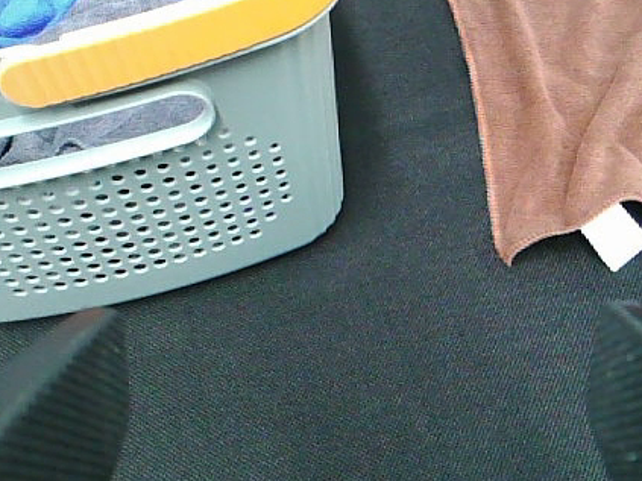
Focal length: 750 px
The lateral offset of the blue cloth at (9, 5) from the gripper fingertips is 21cm left.
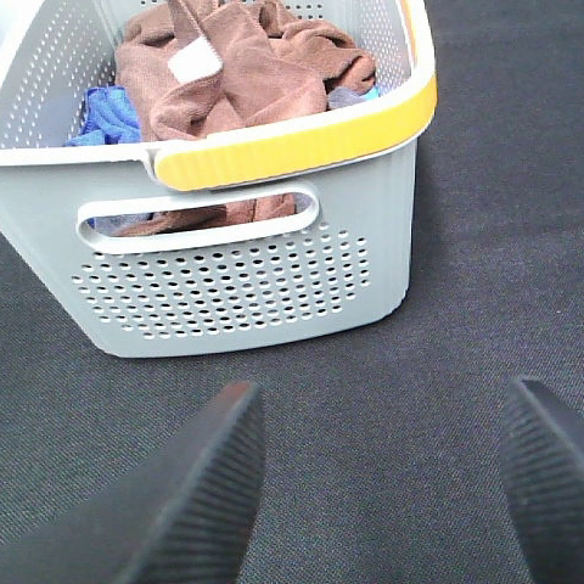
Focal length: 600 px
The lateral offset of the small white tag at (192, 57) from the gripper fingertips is 13cm left.
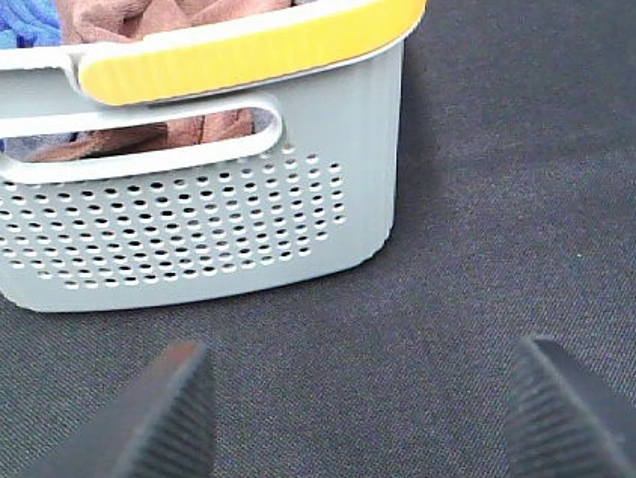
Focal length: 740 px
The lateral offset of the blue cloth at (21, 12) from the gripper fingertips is 21cm left.
